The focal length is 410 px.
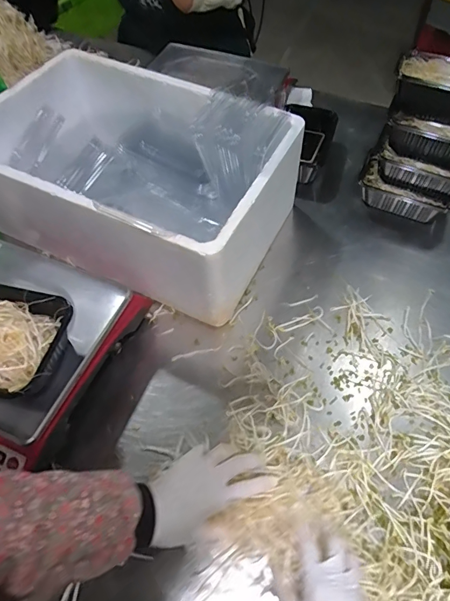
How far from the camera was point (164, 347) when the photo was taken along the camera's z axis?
25.99 inches

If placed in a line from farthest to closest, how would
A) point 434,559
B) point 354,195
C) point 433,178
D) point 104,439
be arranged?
point 354,195 → point 433,178 → point 104,439 → point 434,559

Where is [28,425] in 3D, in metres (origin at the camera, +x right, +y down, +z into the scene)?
(-0.220, 0.138, 0.510)

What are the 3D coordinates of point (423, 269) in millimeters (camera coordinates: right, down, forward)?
(353, -56, 701)

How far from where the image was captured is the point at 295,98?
38.07 inches

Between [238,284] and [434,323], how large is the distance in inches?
12.64

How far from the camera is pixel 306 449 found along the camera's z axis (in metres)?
0.57

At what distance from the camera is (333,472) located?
54.8 centimetres

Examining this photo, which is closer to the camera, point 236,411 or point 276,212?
point 236,411

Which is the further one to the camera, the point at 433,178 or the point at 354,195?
the point at 354,195

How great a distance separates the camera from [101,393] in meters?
0.64

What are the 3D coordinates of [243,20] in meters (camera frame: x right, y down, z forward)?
(0.059, -0.857, 1.179)

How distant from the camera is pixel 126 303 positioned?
593 millimetres

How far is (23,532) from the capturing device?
1.276ft

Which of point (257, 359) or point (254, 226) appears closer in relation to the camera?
point (254, 226)

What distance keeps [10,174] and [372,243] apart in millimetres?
595

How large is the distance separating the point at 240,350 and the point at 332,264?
0.23 m

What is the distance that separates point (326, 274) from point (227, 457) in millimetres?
345

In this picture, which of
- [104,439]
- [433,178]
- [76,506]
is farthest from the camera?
[433,178]

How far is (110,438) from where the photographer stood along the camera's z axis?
2.003 ft

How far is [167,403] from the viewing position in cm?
61.4

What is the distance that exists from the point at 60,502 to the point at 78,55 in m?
0.72

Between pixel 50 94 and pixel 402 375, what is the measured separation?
0.76 metres
